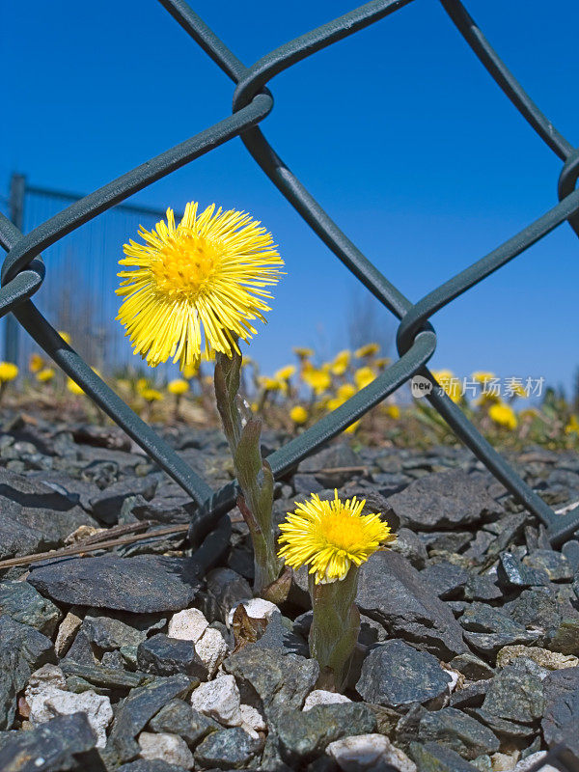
<question>Which one is closer up, the dark gray stone at <120, 582> or the yellow coltsfoot flower at <333, 573>?</question>
<answer>The yellow coltsfoot flower, I think.</answer>
<question>How distant is the white pebble at <74, 705> from the scaly flower stem at <248, 471>?</question>
<answer>Around 5.4cm.</answer>
<question>Length of the scaly flower stem at <248, 471>?</question>
<answer>I'd put the scaly flower stem at <248, 471> at 4.6cm.</answer>
<question>I need the length of the dark gray stone at <120, 582>.</question>
<answer>Probably 3.5cm.</answer>
<question>Compute the real length of the yellow coltsfoot flower at <333, 573>.</question>
<answer>It measures roughly 3.7cm.</answer>
